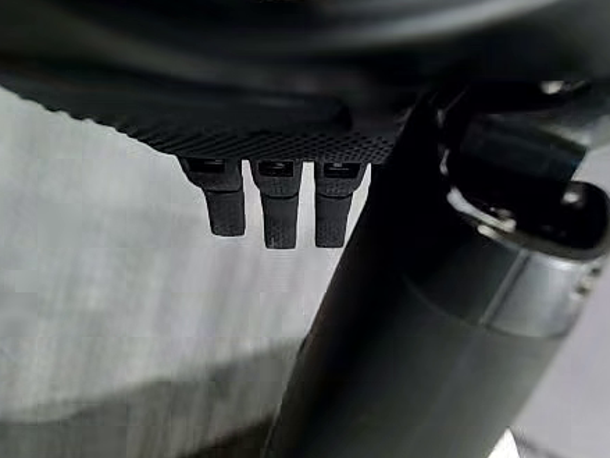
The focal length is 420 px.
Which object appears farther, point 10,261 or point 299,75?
point 10,261

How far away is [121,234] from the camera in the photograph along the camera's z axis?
773mm

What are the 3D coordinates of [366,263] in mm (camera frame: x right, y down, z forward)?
(9, 5, 63)

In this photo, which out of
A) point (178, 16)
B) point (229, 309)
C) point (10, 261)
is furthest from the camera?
point (229, 309)

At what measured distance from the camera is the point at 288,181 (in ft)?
0.538

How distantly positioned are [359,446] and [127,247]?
79.2cm

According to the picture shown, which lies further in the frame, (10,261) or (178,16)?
(10,261)

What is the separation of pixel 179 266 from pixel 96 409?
0.304 meters

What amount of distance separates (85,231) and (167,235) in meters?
0.144

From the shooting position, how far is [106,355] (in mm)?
799

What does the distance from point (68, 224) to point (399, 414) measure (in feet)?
2.512

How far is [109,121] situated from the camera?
0.076 metres

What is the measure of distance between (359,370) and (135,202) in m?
0.783

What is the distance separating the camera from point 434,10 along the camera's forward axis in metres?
0.048

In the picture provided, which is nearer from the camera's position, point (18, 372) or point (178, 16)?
point (178, 16)

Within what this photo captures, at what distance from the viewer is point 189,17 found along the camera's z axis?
5.1 cm

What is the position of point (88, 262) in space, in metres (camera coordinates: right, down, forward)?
(-0.373, 0.059, 0.747)

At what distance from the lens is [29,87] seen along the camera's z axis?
0.208ft

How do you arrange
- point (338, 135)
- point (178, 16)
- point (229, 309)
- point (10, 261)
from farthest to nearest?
point (229, 309) → point (10, 261) → point (338, 135) → point (178, 16)

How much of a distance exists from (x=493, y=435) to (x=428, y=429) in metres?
0.012

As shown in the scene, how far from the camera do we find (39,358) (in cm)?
72.9

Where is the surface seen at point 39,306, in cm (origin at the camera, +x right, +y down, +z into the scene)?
(-43.6, 12.9, 71.3)

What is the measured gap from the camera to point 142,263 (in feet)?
2.665
